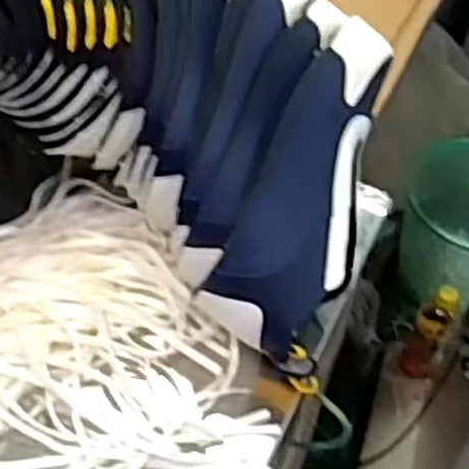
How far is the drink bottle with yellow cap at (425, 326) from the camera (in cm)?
130.7
